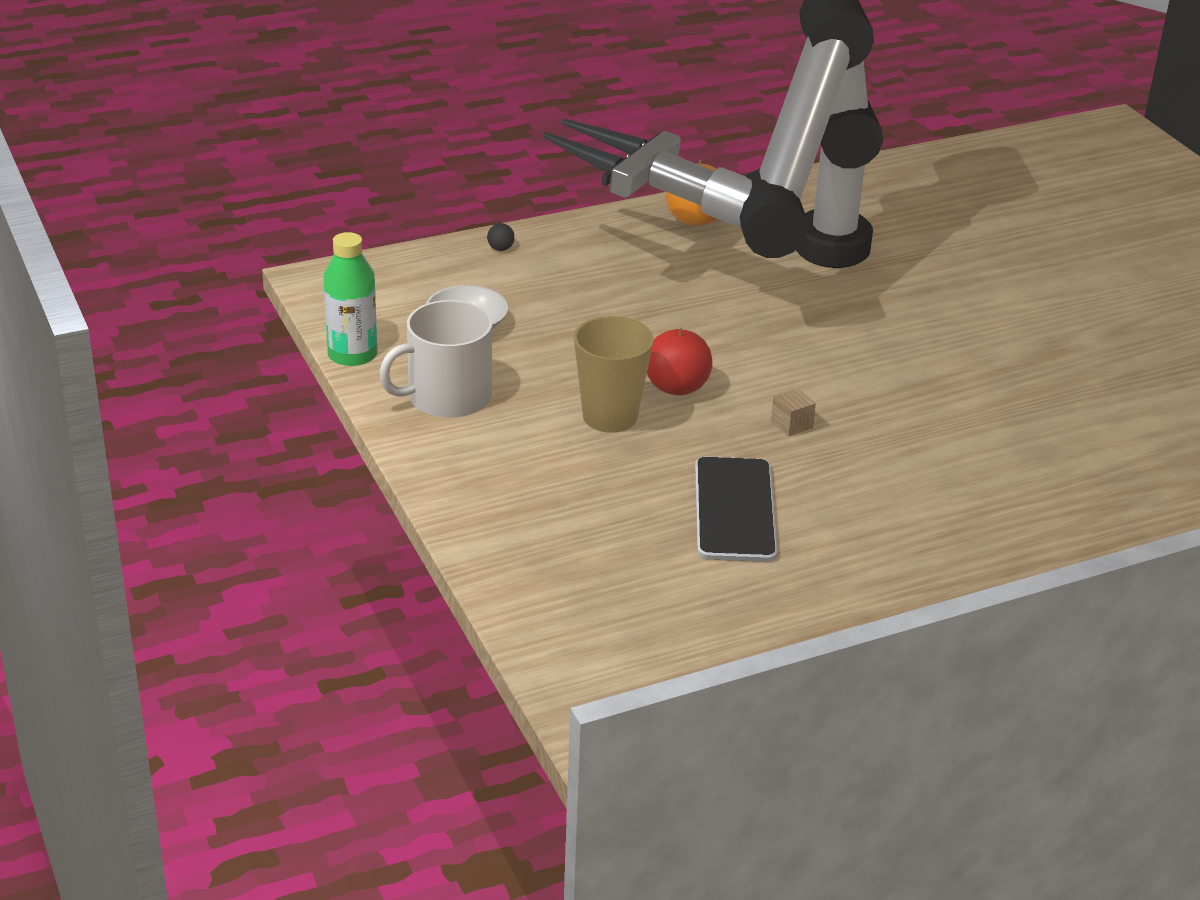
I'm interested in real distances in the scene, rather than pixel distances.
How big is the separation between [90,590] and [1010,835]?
3.190 feet

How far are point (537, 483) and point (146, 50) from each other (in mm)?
2654

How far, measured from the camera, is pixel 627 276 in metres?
2.310

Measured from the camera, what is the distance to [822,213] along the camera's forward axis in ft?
7.626

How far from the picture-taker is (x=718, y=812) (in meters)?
1.691

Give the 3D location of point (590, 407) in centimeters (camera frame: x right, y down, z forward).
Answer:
(-1.0, -4.3, 204.8)

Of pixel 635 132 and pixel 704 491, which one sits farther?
pixel 635 132

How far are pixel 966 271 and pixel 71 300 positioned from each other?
1367mm

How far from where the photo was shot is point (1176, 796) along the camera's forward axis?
6.506 ft

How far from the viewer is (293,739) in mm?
2652

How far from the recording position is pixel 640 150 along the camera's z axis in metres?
2.190

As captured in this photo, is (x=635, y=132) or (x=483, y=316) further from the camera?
(x=635, y=132)

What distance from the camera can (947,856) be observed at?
187.3cm

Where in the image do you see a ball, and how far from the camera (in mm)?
(500, 237), 2325 mm

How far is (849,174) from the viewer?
7.500ft

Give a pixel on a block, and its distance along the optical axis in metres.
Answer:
[793,412], 2.049 metres

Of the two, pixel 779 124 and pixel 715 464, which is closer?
pixel 715 464

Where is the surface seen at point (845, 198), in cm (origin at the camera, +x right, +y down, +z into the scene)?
(28.2, -28.9, 230.4)

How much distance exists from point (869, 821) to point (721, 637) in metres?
0.209
